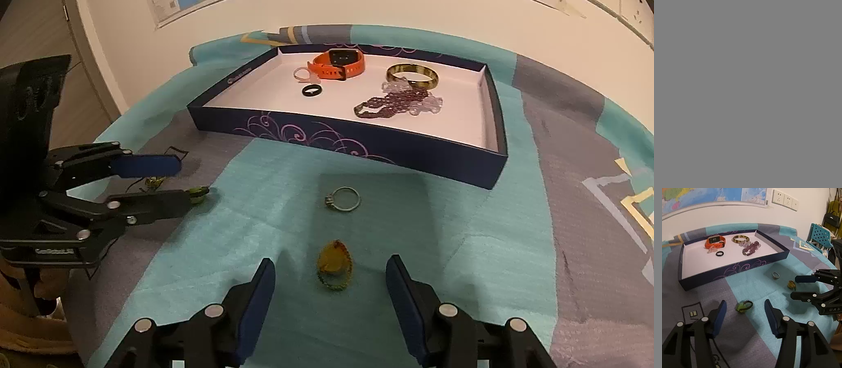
Prompt: What distance is the navy tray at column 730, row 271 from the camera at?
A) 81 centimeters
B) 38 centimeters
C) 8 centimeters
D) 18 centimeters
Response: D

Prompt: Can you tell me which is farther away, the spot at column 736, row 343 or the spot at column 740, row 249?
A) the spot at column 740, row 249
B) the spot at column 736, row 343
Response: A

Prompt: How long would a straight line from the navy tray at column 730, row 271 to the spot at column 768, row 216 be?
A) 72 centimeters
B) 42 centimeters
Response: B

Prompt: Quick one: depth of the spot at column 768, row 216?
A) 87 centimeters
B) 189 centimeters
C) 40 centimeters
D) 410 centimeters
Response: C

Prompt: For this image, is the spot at column 819, row 278 less than 40 centimeters away from the camera?
A) No
B) Yes
Response: B

Prompt: Distance, the spot at column 819, row 278 to the spot at column 736, row 343?
A) 15 centimeters
B) 30 centimeters
C) 21 centimeters
Response: C

